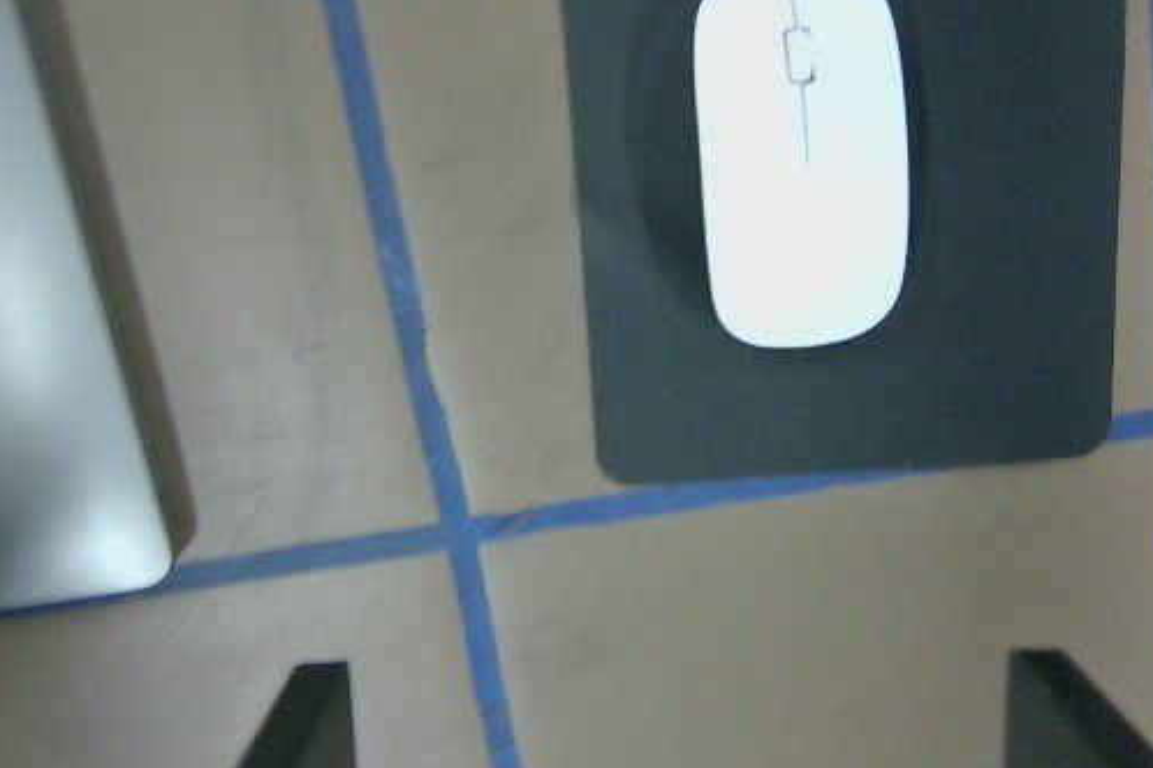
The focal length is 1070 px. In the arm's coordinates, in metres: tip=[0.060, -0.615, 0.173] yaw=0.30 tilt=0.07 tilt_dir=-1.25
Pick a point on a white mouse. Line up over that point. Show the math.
White mouse: at (802, 100)
Going straight down, the gripper lands at: (632, 387)
Gap right in the picture ≈ 0.047 m
Gap up in the picture ≈ 0.088 m
Picture right, in the arm's axes = (cos(yaw), sin(yaw)) = (cos(0.30), sin(0.30)) = (0.955, 0.296)
Picture up, in the arm's axes = (-sin(yaw), cos(yaw)) = (-0.296, 0.955)
Move = gap right * picture right + gap up * picture up = 0.047 * (0.955, 0.296) + 0.088 * (-0.296, 0.955) = (0.019, 0.098) m
New position = tip + move = (0.060, -0.615) + (0.019, 0.098) = (0.079, -0.517) m
Length of the move = sqrt(0.019^2 + 0.098^2) = 0.100 m
Lined up before moving (within 0.02 m)? 0.100 >= 0.02, so no
